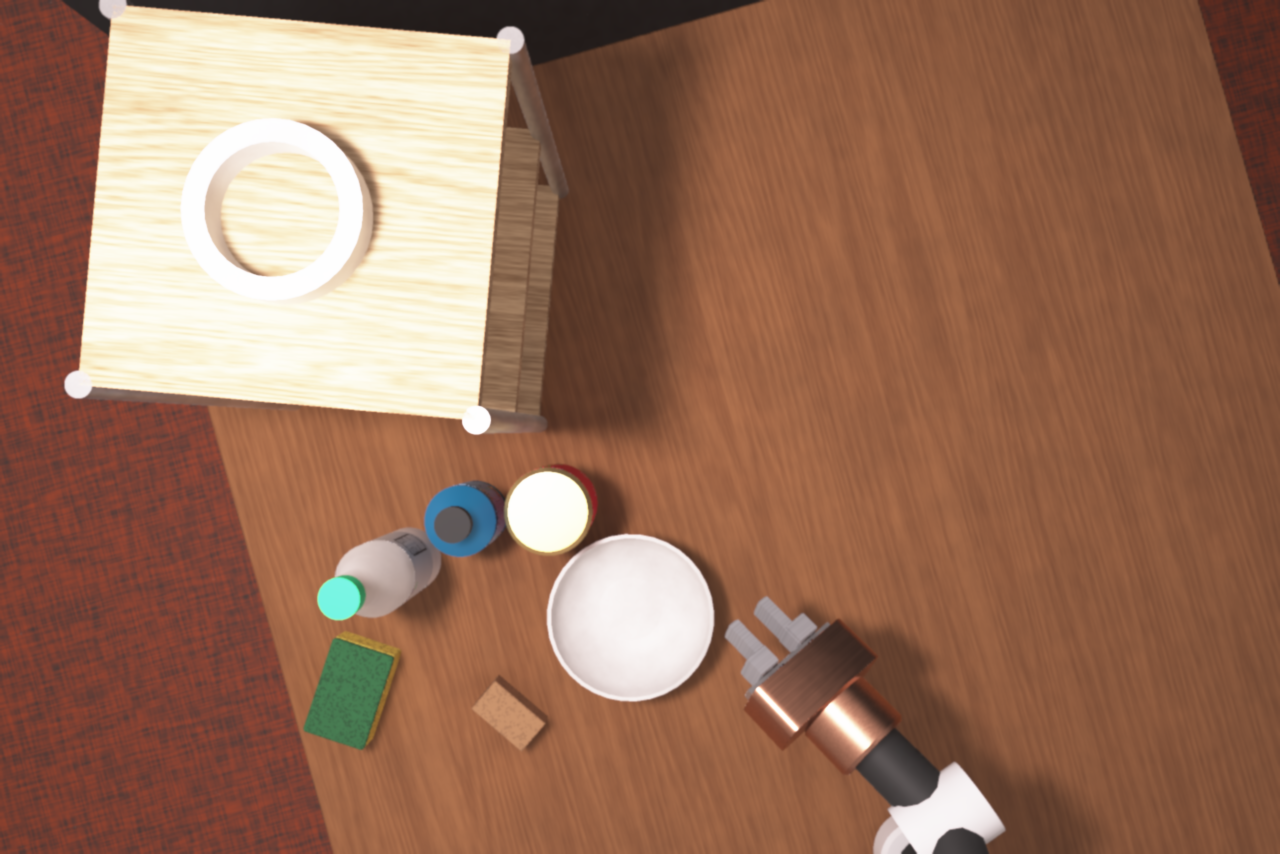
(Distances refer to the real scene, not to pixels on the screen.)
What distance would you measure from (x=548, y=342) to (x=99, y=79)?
1226mm

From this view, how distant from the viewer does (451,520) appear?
86.2 centimetres

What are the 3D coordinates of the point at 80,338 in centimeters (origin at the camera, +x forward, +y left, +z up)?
(175.3, 93.3, 14.8)

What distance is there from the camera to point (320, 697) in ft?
3.118

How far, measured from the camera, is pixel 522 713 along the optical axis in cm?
95.9

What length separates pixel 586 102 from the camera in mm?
988

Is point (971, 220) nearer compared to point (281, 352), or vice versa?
point (281, 352)

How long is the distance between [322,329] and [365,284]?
0.036 m

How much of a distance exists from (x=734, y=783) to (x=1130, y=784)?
371mm

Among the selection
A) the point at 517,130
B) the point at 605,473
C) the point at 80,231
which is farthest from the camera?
the point at 80,231

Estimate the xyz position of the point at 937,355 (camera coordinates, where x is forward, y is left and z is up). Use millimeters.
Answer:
(988, -279, 67)

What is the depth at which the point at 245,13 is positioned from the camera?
1063 mm

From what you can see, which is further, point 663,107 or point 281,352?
point 663,107

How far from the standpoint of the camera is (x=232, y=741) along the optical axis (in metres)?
1.750

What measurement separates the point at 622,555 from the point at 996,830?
0.388 m

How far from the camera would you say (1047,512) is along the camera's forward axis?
0.987 m

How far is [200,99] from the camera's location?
0.608m

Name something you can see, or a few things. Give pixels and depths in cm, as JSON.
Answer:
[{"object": "sponge", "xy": [352, 690], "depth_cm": 95.0}, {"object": "can", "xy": [550, 509], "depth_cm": 87.7}]
